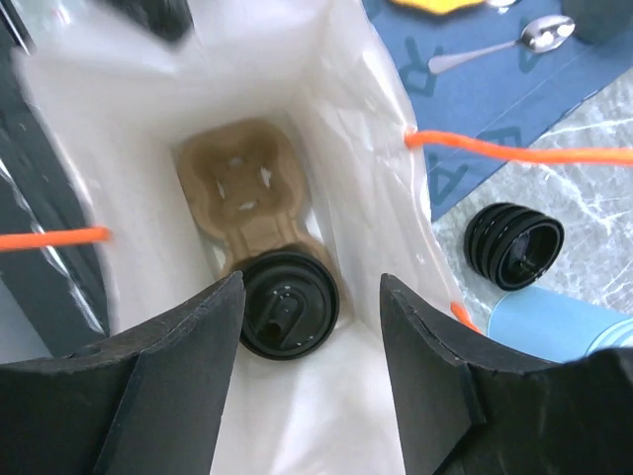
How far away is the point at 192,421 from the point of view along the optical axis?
9.4 cm

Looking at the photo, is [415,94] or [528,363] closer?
[528,363]

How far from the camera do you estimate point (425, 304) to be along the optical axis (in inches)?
4.38

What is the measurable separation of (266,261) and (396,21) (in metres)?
0.296

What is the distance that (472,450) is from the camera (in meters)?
0.063

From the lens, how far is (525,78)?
0.443 m

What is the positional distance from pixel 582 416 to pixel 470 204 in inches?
17.36

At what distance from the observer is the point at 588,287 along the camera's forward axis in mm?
495

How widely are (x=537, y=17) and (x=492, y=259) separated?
0.938 ft

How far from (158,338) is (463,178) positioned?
1.365 ft

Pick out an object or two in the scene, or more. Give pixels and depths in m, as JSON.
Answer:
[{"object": "black-lidded takeout coffee cup", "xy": [287, 308], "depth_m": 0.300}, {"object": "moulded brown pulp carrier", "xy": [237, 188], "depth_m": 0.355}]

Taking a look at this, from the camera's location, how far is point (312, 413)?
24.4cm

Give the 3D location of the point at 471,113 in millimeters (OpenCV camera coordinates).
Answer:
(166, -138, 436)

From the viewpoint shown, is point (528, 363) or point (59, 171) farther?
point (59, 171)

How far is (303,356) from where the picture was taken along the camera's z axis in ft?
1.022

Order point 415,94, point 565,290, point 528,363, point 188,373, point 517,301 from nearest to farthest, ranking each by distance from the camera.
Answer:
point 528,363
point 188,373
point 415,94
point 517,301
point 565,290

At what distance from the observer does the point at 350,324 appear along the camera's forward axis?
0.360 metres

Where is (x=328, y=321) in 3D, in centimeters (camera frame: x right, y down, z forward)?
(0.4, 6.8, 30.8)
